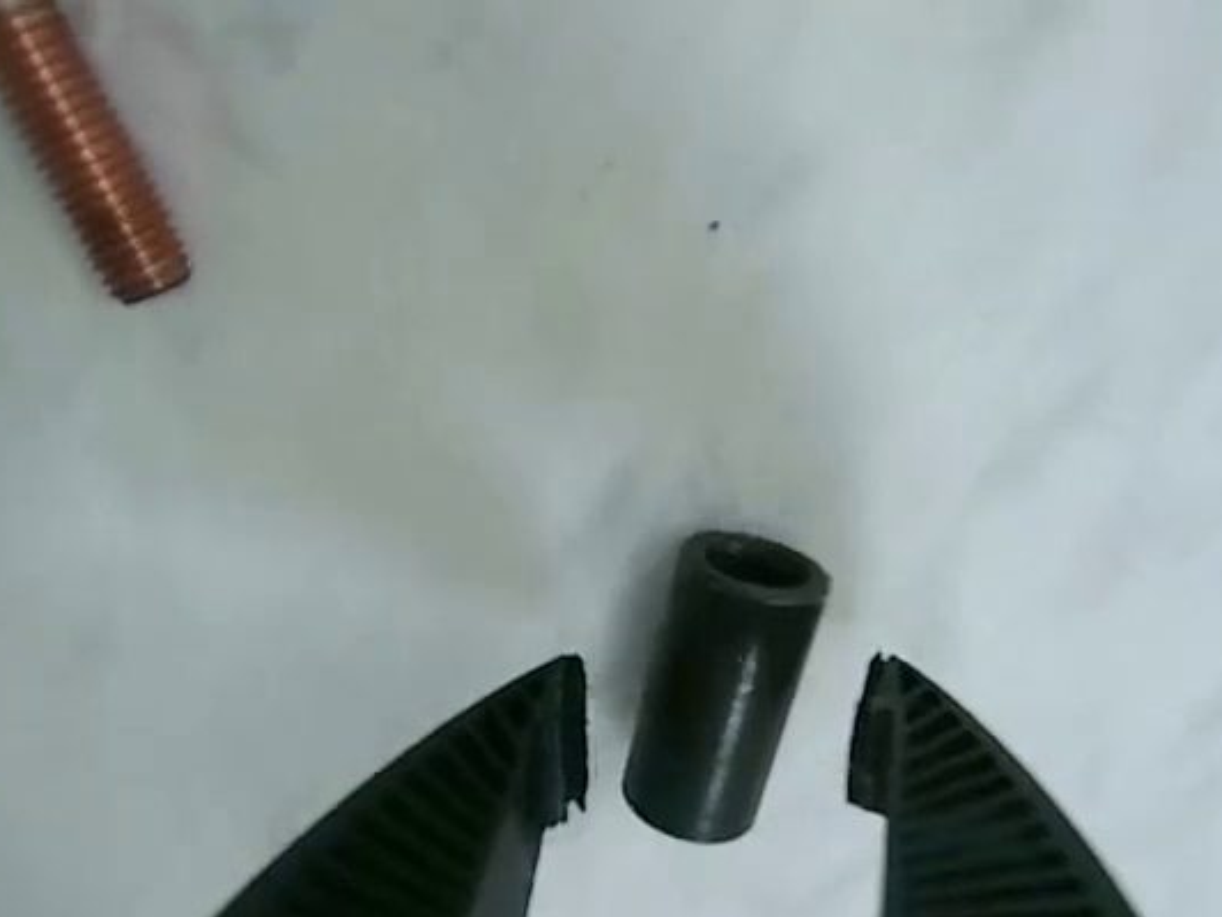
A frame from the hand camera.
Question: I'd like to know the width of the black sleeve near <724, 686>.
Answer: 0.019 metres

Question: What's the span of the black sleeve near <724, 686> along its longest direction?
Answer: 0.041 metres

